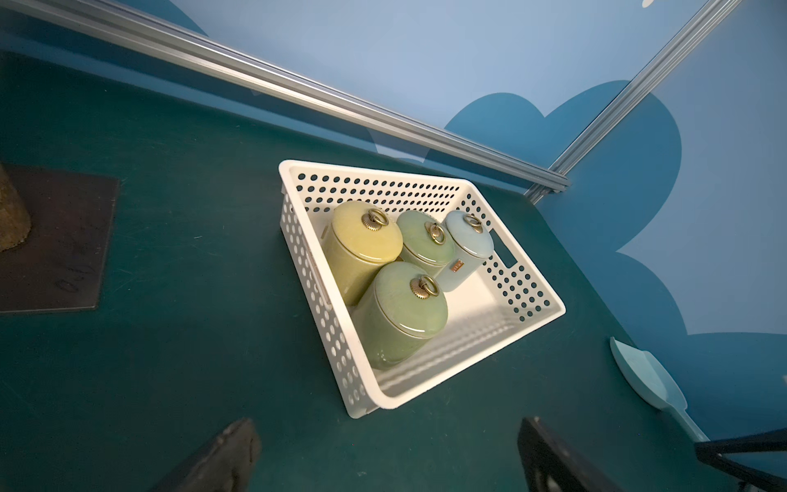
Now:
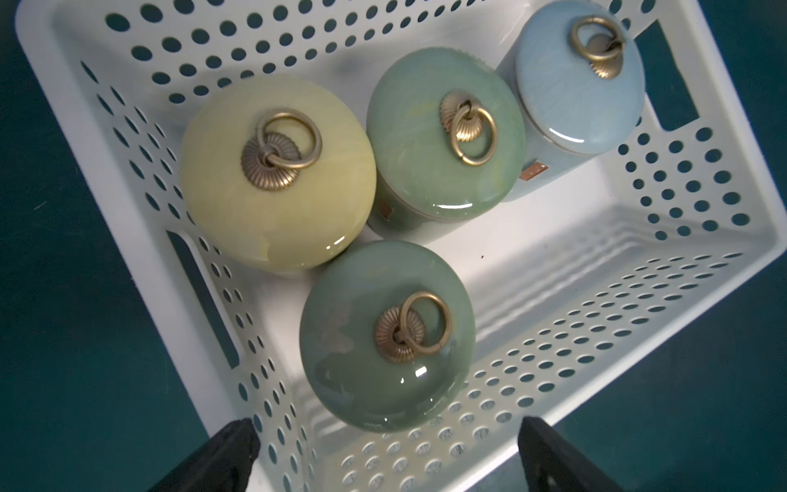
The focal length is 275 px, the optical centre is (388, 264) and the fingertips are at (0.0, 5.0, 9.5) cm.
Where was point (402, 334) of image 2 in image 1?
[422, 286]
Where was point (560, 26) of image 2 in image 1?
[460, 215]
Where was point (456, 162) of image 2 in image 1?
[432, 241]
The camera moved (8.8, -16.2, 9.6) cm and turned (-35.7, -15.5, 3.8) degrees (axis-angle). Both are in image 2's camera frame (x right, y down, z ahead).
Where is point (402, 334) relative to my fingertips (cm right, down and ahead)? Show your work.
In image 1: (422, 286)
Lens distortion: small
With the camera's turn undone = (422, 286) rotated by (35.7, 15.5, -3.8) degrees = (513, 84)
Shift in y = 84 - 334 = -250 px
Pixels from centre = 84 - 264 = -180 px
Depth = (focal length · move down - pixels from centre · move ahead) / shift = (275 · (-16.2) - (-180) · 9.6) / (-250) = (-4455 - (-1728)) / (-250) = -2727 / (-250) = 10.9 cm
Right of the camera ≈ 0.5 cm
Down from the camera ≈ 2.6 cm
From the fingertips = (right, down, depth) - fingertips = (0.5, 2.6, 10.9) - (0.0, 5.0, 9.5) = (0.5, -2.4, 1.4) cm
Between the fingers? no
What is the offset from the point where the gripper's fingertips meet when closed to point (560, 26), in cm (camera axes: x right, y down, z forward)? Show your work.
In image 1: (460, 215)
Lens distortion: small
With the camera's turn undone = (460, 215) rotated by (35.7, 15.5, -3.8) degrees = (595, -64)
Shift in y = -64 - 26 = -90 px
Pixels from centre = -64 - 264 = -328 px
Depth = (focal length · move down - pixels from centre · move ahead) / shift = (275 · (-16.2) - (-328) · 9.6) / (-90) = (-4455 - (-3148.8)) / (-90) = -1306.2 / (-90) = 14.5 cm
Right of the camera ≈ 9.0 cm
Down from the camera ≈ -11.7 cm
From the fingertips = (right, down, depth) - fingertips = (9.0, -11.7, 14.5) - (0.0, 5.0, 9.5) = (9.0, -16.7, 5.0) cm
Between the fingers? no
